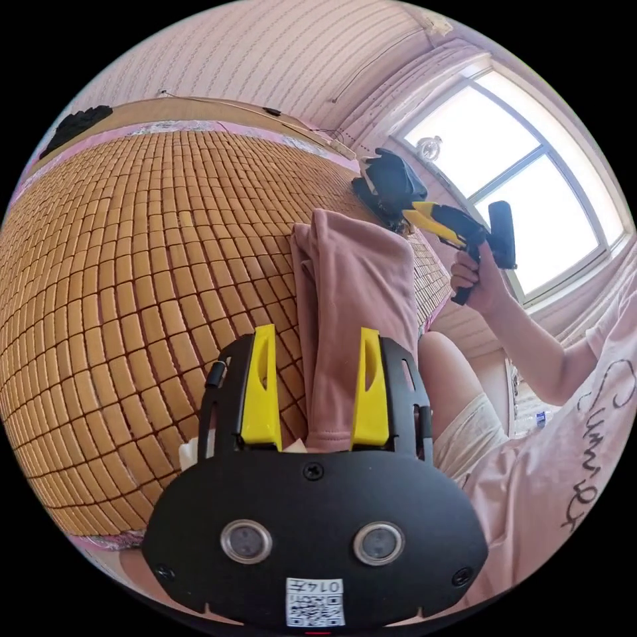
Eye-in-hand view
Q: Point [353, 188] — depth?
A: ~74.4 cm.
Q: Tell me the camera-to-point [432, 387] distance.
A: ~43.6 cm.
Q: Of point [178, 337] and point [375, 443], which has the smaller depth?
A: Point [375, 443].
